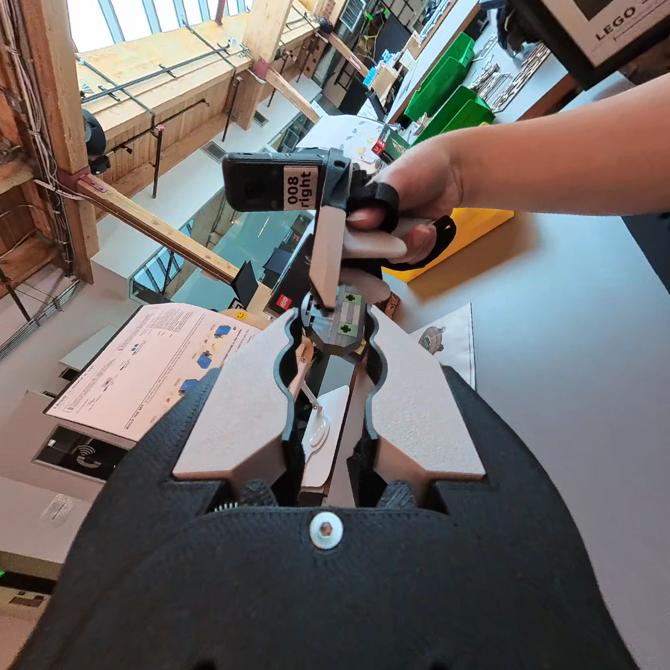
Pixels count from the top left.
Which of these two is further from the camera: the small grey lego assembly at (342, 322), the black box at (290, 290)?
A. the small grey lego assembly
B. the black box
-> B
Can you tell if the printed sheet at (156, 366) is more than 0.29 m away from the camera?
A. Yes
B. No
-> A
